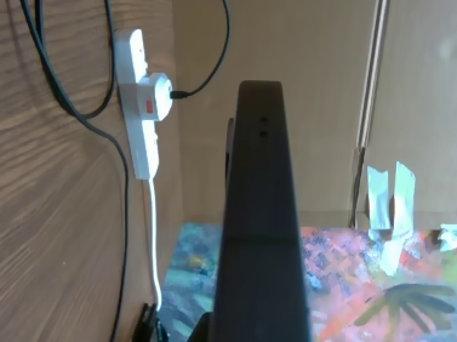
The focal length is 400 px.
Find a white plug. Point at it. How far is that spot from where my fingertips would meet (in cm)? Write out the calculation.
Where the fingertips would meet: at (227, 332), depth ≈ 9.5 cm
White plug: at (146, 89), depth ≈ 48.3 cm
Ahead = object depth - fingertip depth = 48.3 - 9.5 = 38.8 cm
Right of the fingertips ≈ -10.4 cm
Down from the fingertips ≈ -16.1 cm
Total distance = √(ahead² + right² + down²) = √(38.8² + (-10.4)² + (-16.1)²) = 43.3 cm
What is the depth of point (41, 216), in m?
0.315
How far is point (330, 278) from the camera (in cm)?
111.1
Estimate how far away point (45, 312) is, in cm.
32.5
